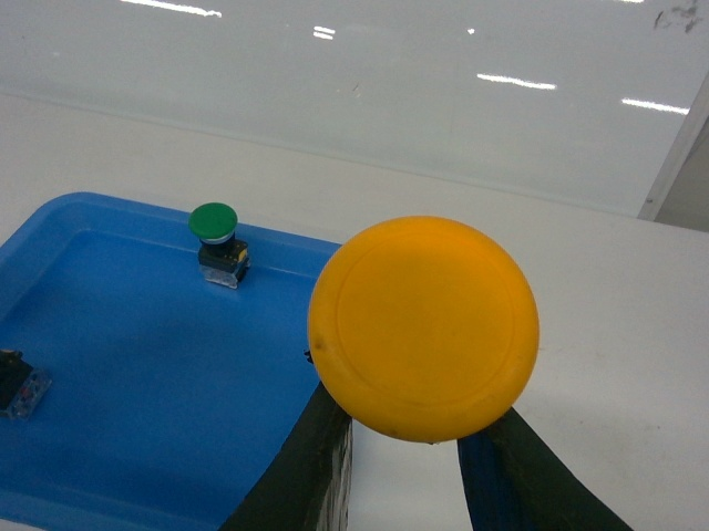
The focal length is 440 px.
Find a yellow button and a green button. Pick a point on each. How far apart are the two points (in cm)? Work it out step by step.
Yellow button: pixel (424, 321), depth ≈ 6.9 cm
Green button: pixel (213, 220), depth ≈ 34.6 cm
Offset in the image plane ≈ 13.6 cm
Depth offset = 34.6 − 6.9 = 27.7 cm
Straight-line distance = √(offset in the image plane² + depth offset²) = √(13.6² + 27.7²) = 30.9 cm
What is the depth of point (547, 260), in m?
0.457
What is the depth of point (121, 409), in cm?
32.4
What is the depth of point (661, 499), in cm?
31.9
